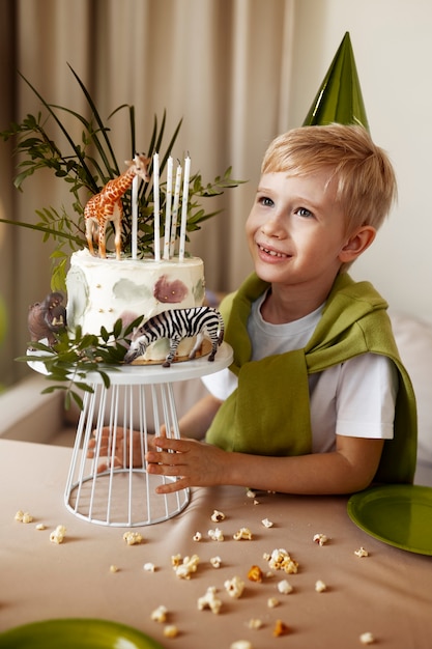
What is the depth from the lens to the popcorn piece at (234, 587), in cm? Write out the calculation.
Edges: (235, 576), (235, 599)
True size across the line of sight ≈ 2.9 cm
Apparent size = 599 − 576 = 23 px
Focal length ≈ 690 px
Distance = focal length × true size / apparent size = 690 × 2.9 / 23 = 87.0 cm
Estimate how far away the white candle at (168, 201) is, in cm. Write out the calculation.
Edges: (170, 156), (166, 259)
True size across the line of sight ≈ 15.1 cm
Apparent size = √((170 − 166)² + (259 − 156)²) = 103 px
Distance = focal length × true size / apparent size = 690 × 15.1 / 103 = 101.2 cm
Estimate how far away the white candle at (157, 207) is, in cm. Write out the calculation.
Edges: (156, 153), (157, 261)
True size across the line of sight ≈ 15.6 cm
Apparent size = √((157 − 156)² + (261 − 153)²) = 108 px
Distance = focal length × true size / apparent size = 690 × 15.6 / 108 = 99.7 cm
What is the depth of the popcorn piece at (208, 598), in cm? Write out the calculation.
Edges: (214, 586), (214, 614)
True size across the line of sight ≈ 3.4 cm
Apparent size = 614 − 586 = 28 px
Distance = focal length × true size / apparent size = 690 × 3.4 / 28 = 83.8 cm
